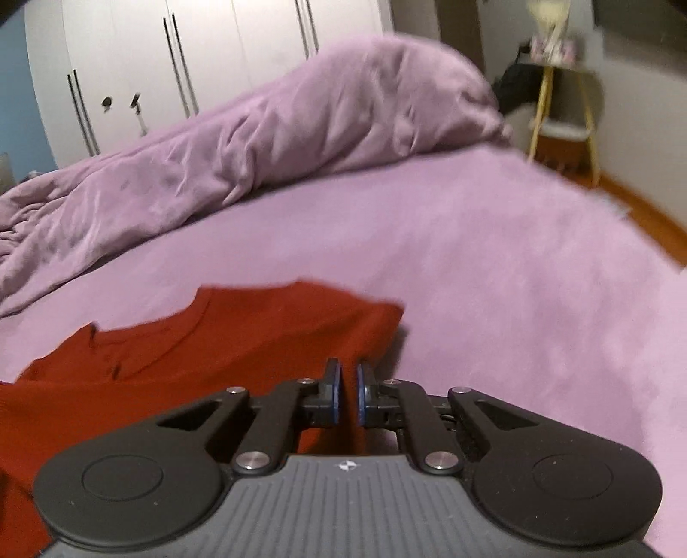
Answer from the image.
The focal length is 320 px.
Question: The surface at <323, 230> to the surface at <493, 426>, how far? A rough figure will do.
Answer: roughly 31 cm

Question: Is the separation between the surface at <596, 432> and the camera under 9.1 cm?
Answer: no

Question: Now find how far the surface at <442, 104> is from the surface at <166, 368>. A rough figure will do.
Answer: roughly 51 cm

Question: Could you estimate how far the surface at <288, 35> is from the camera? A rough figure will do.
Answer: roughly 141 cm

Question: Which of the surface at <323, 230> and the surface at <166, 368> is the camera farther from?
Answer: the surface at <323, 230>

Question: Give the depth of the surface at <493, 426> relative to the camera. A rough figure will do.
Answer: roughly 6 cm

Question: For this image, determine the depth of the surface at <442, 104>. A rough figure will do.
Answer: roughly 43 cm

